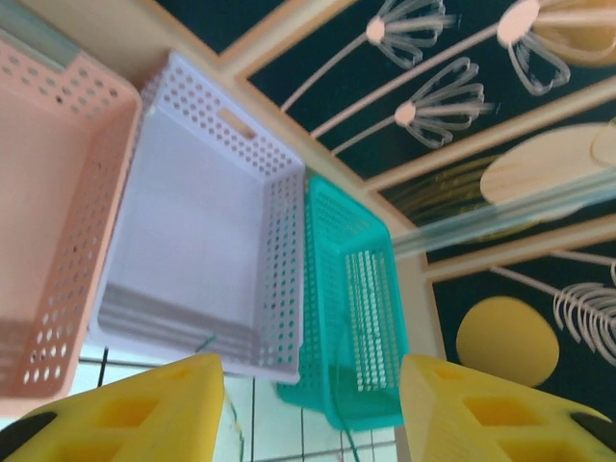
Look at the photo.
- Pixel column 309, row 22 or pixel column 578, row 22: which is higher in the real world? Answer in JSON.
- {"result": "pixel column 578, row 22"}
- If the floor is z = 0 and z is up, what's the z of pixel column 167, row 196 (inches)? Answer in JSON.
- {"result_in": 0.0}
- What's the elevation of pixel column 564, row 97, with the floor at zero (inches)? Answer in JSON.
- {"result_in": 16.9}
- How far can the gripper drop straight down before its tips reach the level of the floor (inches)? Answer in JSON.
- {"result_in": 12.5}
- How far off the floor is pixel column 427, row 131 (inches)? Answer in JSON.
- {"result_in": 9.8}
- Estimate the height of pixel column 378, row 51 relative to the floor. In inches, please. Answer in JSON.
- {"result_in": 10.2}
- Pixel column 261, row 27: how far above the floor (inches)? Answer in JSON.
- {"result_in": 6.7}
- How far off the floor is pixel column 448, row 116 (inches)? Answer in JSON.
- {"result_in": 11.3}
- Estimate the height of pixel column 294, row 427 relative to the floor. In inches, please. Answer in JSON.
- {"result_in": 0.0}
